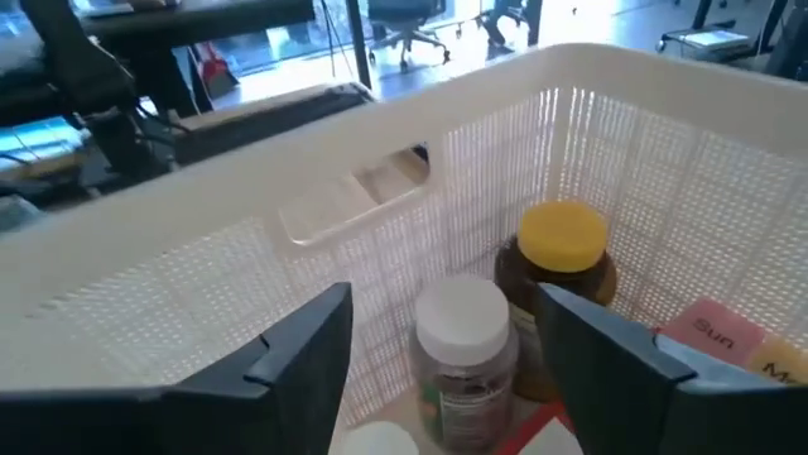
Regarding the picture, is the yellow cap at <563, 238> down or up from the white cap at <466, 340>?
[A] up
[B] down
A
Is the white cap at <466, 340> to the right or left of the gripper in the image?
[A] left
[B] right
B
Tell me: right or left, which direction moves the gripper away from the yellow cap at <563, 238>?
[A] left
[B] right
A
